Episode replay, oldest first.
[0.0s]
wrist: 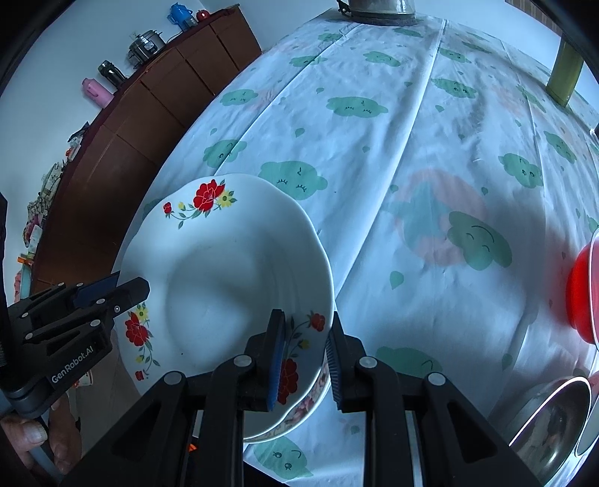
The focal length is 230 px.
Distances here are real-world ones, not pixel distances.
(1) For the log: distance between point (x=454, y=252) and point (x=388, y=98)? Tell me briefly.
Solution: It comes to 19.2 centimeters.
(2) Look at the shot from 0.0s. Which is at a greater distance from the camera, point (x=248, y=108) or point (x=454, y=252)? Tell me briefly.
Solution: It would be point (x=248, y=108).
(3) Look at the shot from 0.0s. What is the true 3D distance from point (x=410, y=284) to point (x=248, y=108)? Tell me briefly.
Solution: About 29.3 centimeters.
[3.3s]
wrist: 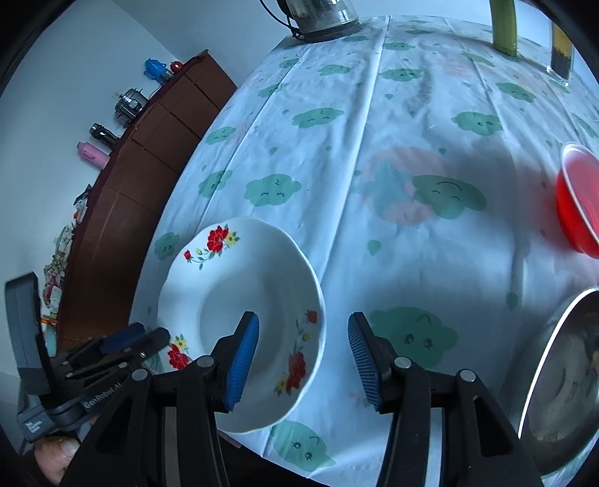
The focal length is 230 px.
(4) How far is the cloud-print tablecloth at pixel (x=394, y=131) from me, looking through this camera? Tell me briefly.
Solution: Its depth is about 20.4 centimeters.
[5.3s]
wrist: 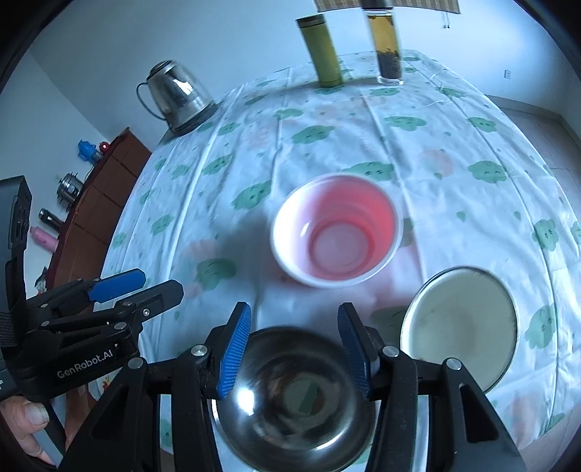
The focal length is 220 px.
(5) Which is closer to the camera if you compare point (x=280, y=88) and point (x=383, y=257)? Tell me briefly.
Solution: Point (x=383, y=257) is the nearer one.
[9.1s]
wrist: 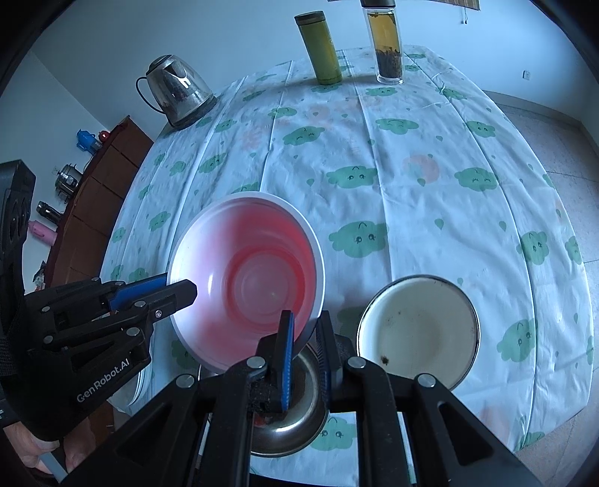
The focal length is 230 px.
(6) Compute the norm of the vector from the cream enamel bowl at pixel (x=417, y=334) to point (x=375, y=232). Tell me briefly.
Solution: About 11.9 centimeters.
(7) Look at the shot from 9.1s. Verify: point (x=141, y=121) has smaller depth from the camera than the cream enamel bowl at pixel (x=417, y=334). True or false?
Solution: False
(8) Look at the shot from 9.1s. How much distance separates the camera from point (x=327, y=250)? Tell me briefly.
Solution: I'd say 25.7 centimeters.
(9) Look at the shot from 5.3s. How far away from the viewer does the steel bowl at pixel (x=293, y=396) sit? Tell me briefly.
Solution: Looks like 16.7 centimeters.
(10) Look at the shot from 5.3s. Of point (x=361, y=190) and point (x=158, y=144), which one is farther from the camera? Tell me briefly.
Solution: My answer is point (x=158, y=144).
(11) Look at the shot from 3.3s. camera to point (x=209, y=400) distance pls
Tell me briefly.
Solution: It's roughly 6.1 centimeters from the lens.
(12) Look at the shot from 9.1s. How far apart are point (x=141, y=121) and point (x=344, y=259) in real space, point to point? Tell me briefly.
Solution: Straight line: 267.8 centimeters.
